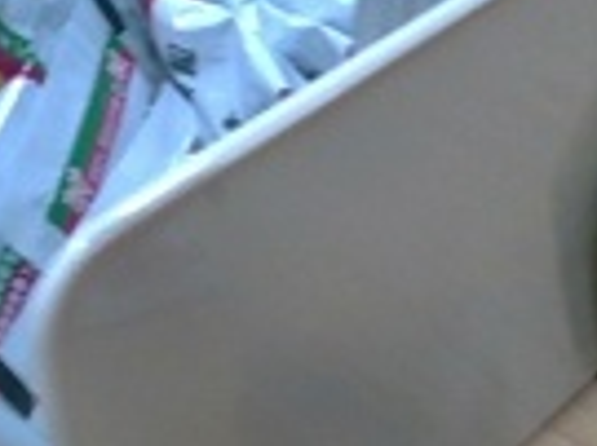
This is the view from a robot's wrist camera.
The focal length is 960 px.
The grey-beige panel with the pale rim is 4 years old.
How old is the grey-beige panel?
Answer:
The grey-beige panel is 4 years old.
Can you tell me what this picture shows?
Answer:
It is a blurry close-up of a smooth grey-beige panel with a pale rounded rim, with white plastic packaging printed in green and red beyond it.
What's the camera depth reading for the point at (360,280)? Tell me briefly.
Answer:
The depth of the point at (360,280) is 11.6cm.
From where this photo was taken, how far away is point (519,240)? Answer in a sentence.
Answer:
From the look of it, point (519,240) is 14.4cm from the camera.
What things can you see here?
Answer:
White plastic packaging with green and red printing, a pale rim, a grey-beige panel
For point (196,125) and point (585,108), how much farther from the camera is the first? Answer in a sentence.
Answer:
Seen from the camera, point (196,125) lies further off than point (585,108) by about 5.3cm.
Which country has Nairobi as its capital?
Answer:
Nairobi is the capital of Kenya.
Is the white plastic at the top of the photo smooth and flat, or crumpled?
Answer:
It is crumpled and gathered.
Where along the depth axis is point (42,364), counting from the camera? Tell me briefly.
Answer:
The distance from the camera to point (42,364) is 8.1cm.
